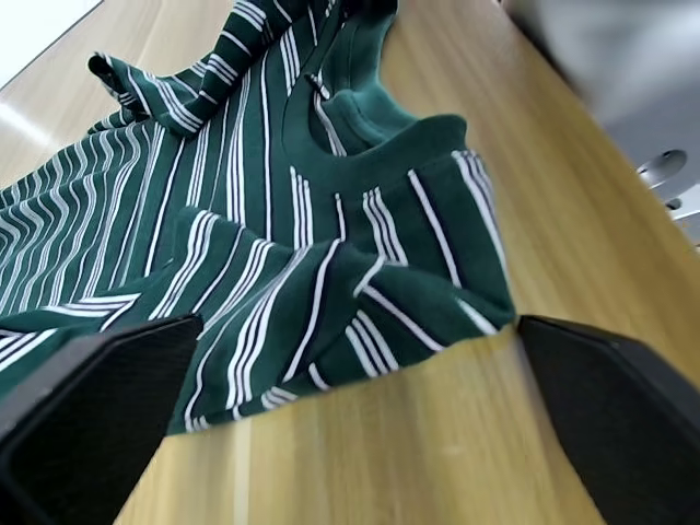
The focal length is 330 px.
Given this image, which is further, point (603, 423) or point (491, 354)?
point (491, 354)

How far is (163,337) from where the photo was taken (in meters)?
0.078

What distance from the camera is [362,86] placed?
15.9cm

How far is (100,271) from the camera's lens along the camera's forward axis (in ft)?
0.670

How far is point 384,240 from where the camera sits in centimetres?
10.7

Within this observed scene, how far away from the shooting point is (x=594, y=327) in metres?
0.074

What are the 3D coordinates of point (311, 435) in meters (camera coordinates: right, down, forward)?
(-0.015, 0.050, 0.111)

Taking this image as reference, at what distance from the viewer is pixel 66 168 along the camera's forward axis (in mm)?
287

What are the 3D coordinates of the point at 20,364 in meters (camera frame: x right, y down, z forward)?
(-0.140, 0.033, 0.136)

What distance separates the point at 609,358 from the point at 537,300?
0.039 m

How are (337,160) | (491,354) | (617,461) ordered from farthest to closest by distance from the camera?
1. (337,160)
2. (491,354)
3. (617,461)

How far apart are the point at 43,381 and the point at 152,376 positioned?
22 mm

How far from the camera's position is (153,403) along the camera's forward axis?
2.94 inches

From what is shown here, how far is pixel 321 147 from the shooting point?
15.4 cm

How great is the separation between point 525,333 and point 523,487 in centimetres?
4.0

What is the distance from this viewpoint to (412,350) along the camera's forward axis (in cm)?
9.8

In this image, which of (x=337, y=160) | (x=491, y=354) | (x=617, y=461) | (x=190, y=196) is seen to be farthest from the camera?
(x=190, y=196)

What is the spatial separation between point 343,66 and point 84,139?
26.0cm

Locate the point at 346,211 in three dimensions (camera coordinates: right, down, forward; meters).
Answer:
(-0.003, -0.026, 0.117)

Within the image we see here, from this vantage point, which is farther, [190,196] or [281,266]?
[190,196]

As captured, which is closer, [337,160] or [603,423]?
[603,423]

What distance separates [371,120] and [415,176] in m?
0.045

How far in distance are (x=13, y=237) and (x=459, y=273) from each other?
1.268ft
